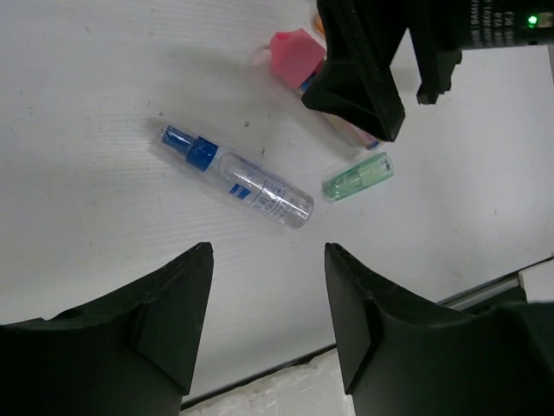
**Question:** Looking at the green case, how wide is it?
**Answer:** About 0.024 metres.

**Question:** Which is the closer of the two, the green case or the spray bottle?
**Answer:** The spray bottle, by the look of it.

